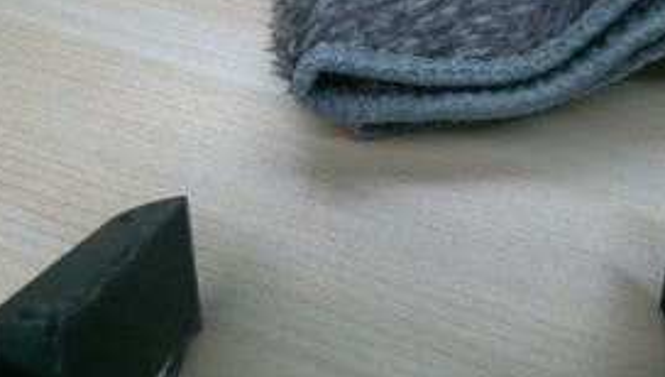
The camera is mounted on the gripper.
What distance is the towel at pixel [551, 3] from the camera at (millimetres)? 106 mm
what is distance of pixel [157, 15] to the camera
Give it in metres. 0.140 m
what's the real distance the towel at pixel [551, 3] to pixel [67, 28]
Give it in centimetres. 11.7 cm
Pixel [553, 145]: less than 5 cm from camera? no
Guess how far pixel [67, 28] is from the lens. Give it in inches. 5.5 in
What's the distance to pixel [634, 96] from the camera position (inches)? 4.6 in
